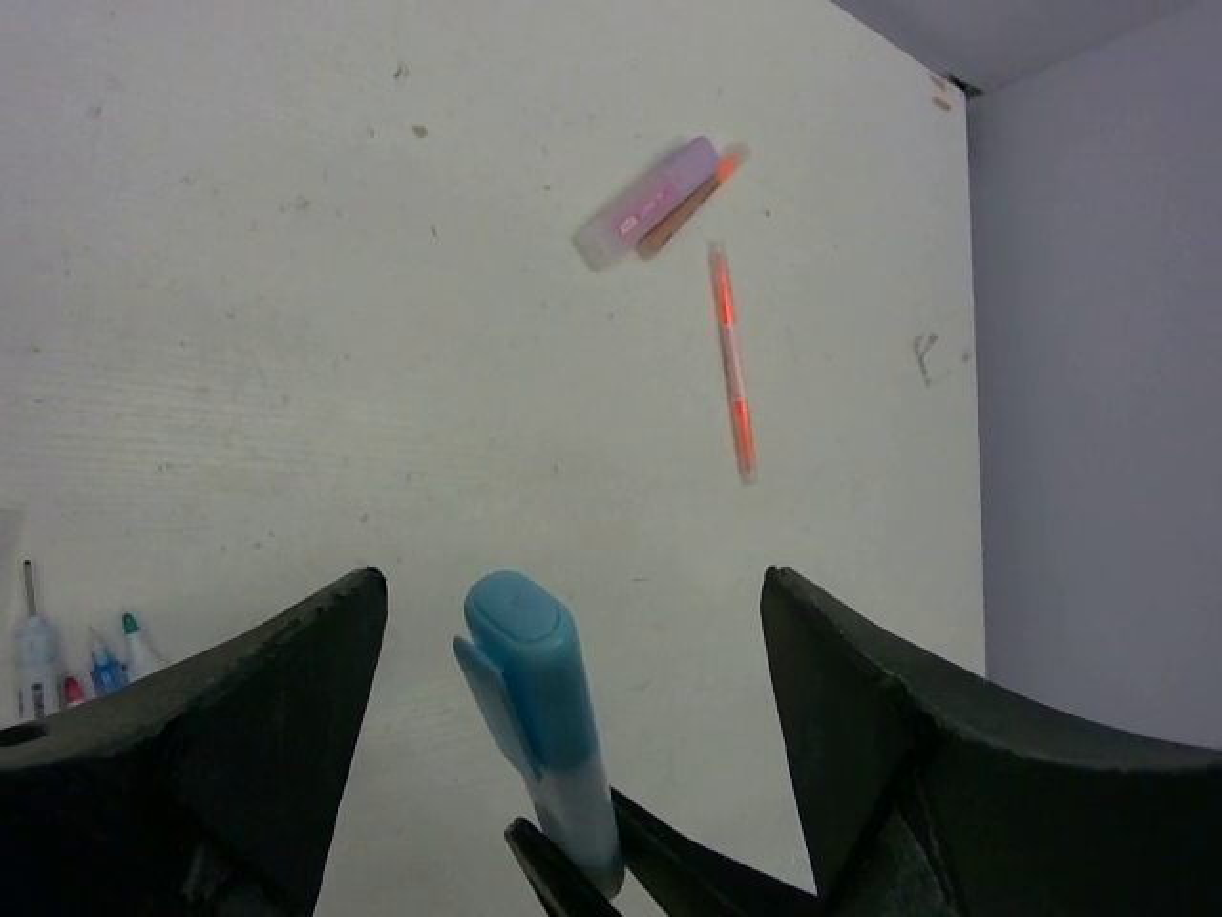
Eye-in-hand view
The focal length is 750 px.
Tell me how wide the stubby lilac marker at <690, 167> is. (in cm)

About 2.6cm

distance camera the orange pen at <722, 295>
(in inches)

About 18.4in

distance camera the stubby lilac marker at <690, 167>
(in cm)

About 43.5cm

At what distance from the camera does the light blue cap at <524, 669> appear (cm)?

About 12.8cm

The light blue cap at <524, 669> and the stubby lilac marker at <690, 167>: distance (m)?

About 0.376m

